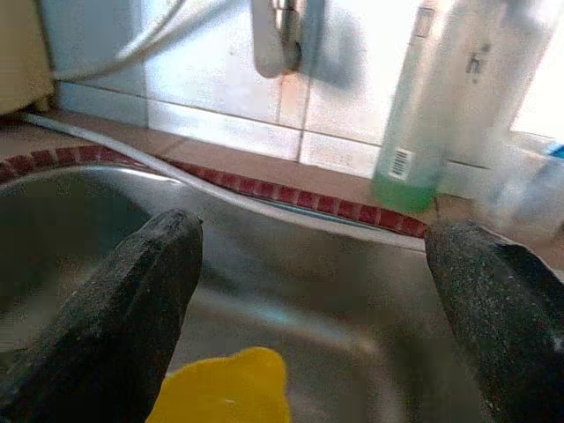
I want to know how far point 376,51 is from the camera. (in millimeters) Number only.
337
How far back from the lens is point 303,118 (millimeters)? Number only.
381
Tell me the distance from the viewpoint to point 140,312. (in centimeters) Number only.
6.3
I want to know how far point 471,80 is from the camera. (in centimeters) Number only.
27.5
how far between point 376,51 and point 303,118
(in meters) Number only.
0.097
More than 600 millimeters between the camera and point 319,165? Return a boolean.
False
